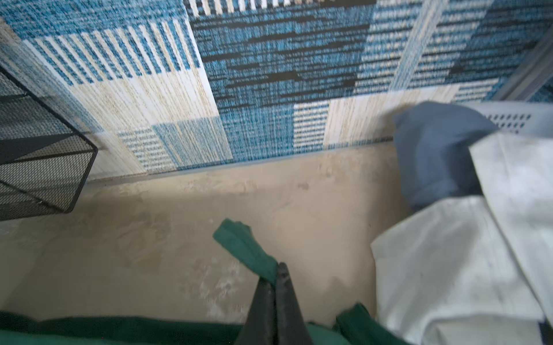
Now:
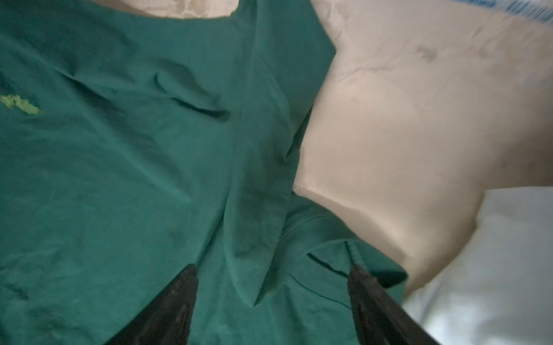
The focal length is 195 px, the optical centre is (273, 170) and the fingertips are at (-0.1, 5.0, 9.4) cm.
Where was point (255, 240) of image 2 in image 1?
out of view
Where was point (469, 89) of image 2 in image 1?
[332, 194]
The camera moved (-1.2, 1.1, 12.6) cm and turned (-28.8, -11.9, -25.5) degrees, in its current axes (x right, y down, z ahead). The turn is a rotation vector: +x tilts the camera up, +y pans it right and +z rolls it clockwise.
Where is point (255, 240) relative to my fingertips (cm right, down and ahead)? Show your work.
Match in image 1: out of view, so can't triangulate
Estimated depth: about 17.4 cm
Right of the camera: about -1.6 cm
Down from the camera: about 5.9 cm
From the fingertips = (right, down, depth) - fingertips = (-1.6, 5.9, 17.4) - (-0.1, 5.0, 9.4) = (-1.5, 0.9, 8.0) cm
Would closing now pinch that exact spot? no
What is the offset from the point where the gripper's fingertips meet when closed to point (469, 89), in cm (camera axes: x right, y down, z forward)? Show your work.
Match in image 1: (332, 194)
Lens distortion: small
Without the rotation = (332, 194) rotated by (28.8, 11.9, 25.5) degrees = (387, 130)
Shift in x = 387 - 469 = -82 px
Pixels from centre = 387 - 273 = 114 px
Depth = (focal length * move right - pixels from centre * move ahead) / shift = (195 * (-1.2) - 114 * 12.6) / (-82) = (-234 - 1436.4) / (-82) = -1670.4 / (-82) = 20.4 cm
Right of the camera: about 20.6 cm
Down from the camera: about -8.0 cm
From the fingertips = (right, down, depth) - fingertips = (20.6, -8.0, 20.4) - (-0.1, 5.0, 9.4) = (20.7, -13.0, 11.0) cm
Would closing now pinch that exact spot? no
